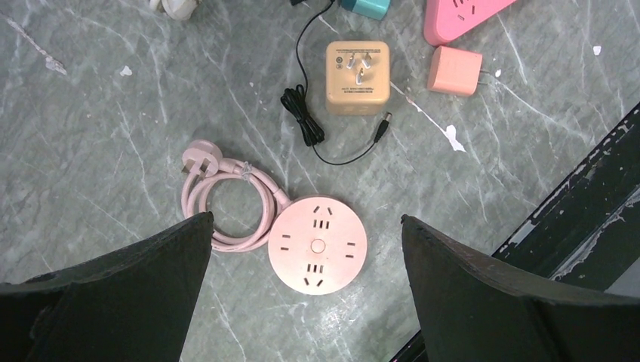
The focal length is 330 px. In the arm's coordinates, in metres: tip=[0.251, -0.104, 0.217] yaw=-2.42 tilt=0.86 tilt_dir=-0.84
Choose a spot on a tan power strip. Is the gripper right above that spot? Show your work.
Tan power strip: at (358, 59)
Spot straight below the gripper: (316, 193)
Error right in the image ≈ 0.038 m
Error up in the image ≈ 0.124 m
Image right, in the arm's axes = (cos(yaw), sin(yaw)) = (cos(-2.42), sin(-2.42)) = (-0.751, -0.661)
Image up, in the arm's axes = (-sin(yaw), cos(yaw)) = (0.661, -0.751)
Move = error right × image right + error up × image up = 0.038 × (-0.751, -0.661) + 0.124 × (0.661, -0.751) = (0.053, -0.118) m
Target = tip + move = (0.251, -0.104) + (0.053, -0.118) = (0.304, -0.222) m
Distance to move = √(0.053² + (-0.118)²) = 0.129 m
Lined up (within 0.02 m)? 0.129 ≥ 0.02, so no
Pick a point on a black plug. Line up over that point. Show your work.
Black plug: at (383, 126)
Spot straight below the gripper: (316, 193)
Error right in the image ≈ 0.070 m
Error up in the image ≈ 0.073 m
Image right, in the arm's axes = (cos(yaw), sin(yaw)) = (cos(-2.42), sin(-2.42)) = (-0.751, -0.661)
Image up, in the arm's axes = (-sin(yaw), cos(yaw)) = (0.661, -0.751)
Move = error right × image right + error up × image up = 0.070 × (-0.751, -0.661) + 0.073 × (0.661, -0.751) = (-0.004, -0.101) m
Target = tip + move = (0.251, -0.104) + (-0.004, -0.101) = (0.247, -0.205) m
Distance to move = √((-0.004)² + (-0.101)²) = 0.101 m
Already lined up (within 0.02 m)? 0.101 ≥ 0.02, so no
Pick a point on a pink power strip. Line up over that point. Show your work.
Pink power strip: at (454, 15)
Spot straight below the gripper: (316, 193)
Error right in the image ≈ 0.132 m
Error up in the image ≈ 0.176 m
Image right, in the arm's axes = (cos(yaw), sin(yaw)) = (cos(-2.42), sin(-2.42)) = (-0.751, -0.661)
Image up, in the arm's axes = (-sin(yaw), cos(yaw)) = (0.661, -0.751)
Move = error right × image right + error up × image up = 0.132 × (-0.751, -0.661) + 0.176 × (0.661, -0.751) = (0.017, -0.219) m
Target = tip + move = (0.251, -0.104) + (0.017, -0.219) = (0.268, -0.323) m
Distance to move = √(0.017² + (-0.219)²) = 0.220 m
Already lined up (within 0.02 m)? 0.220 ≥ 0.02, so no
